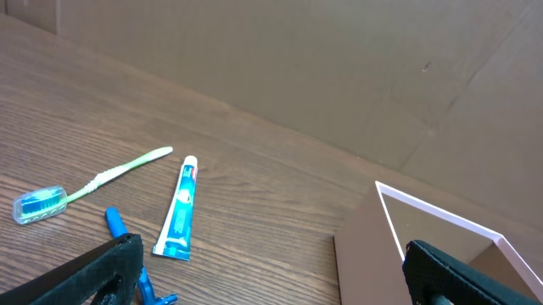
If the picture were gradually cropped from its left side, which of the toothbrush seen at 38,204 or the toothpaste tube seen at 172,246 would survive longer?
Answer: the toothpaste tube
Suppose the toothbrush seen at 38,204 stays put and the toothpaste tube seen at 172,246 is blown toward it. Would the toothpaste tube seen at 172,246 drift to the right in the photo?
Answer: no
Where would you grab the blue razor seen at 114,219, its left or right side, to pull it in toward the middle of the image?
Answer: right
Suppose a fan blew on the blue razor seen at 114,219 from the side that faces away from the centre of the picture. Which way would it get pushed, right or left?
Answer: right
